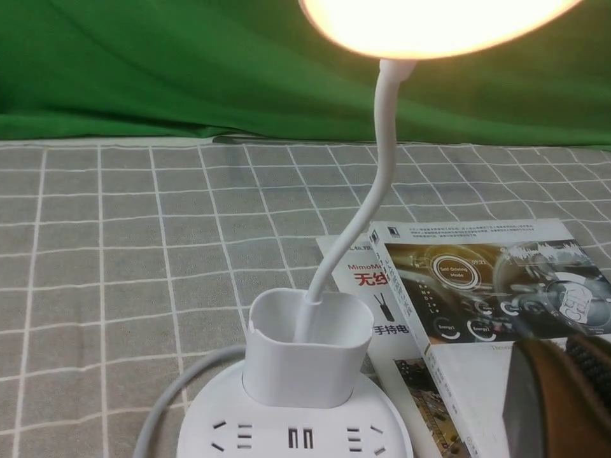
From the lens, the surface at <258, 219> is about 0.53m away.
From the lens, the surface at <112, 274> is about 0.45m away.
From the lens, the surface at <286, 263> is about 0.49m away.
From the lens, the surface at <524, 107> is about 0.69m away.
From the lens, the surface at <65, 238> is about 0.48m away.
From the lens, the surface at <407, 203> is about 0.59m away.
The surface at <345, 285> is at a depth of 0.47m.
